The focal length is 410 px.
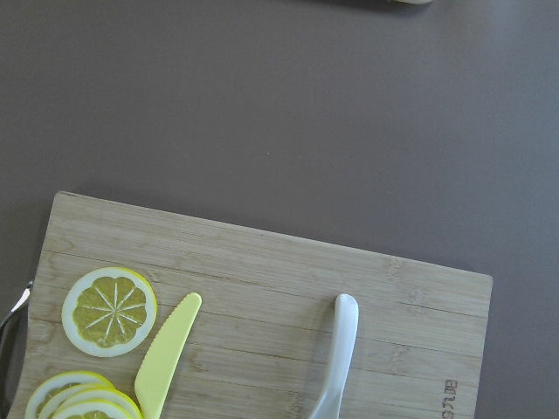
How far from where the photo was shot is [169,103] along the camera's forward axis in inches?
12.10

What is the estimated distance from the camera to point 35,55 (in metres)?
0.294

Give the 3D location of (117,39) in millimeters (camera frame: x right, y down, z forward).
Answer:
(-122, -129, 305)

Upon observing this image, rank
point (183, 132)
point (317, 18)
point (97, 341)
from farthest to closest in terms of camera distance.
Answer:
1. point (317, 18)
2. point (183, 132)
3. point (97, 341)

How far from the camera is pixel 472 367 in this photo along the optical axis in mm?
318

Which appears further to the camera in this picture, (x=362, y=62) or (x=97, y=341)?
(x=362, y=62)

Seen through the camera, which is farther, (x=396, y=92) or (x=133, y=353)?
(x=396, y=92)

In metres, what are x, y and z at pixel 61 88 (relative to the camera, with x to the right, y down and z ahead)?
(-0.159, -0.090, 0.295)

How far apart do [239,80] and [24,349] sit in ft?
0.808

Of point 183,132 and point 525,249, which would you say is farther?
point 525,249

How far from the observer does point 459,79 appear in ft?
1.150

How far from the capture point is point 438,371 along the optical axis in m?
0.313

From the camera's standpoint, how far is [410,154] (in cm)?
33.7

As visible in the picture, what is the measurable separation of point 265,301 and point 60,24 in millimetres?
254

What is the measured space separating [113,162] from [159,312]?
113mm

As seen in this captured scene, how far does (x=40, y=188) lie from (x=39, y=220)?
2.3 cm

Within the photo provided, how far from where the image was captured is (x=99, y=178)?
294 mm

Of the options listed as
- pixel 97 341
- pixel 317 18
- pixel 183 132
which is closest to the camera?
pixel 97 341

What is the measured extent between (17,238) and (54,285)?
47mm

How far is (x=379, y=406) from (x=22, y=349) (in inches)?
10.08

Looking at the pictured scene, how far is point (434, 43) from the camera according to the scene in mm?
350

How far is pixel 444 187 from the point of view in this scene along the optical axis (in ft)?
1.114

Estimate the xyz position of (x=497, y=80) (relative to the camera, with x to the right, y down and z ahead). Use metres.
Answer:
(0.191, -0.116, 0.357)
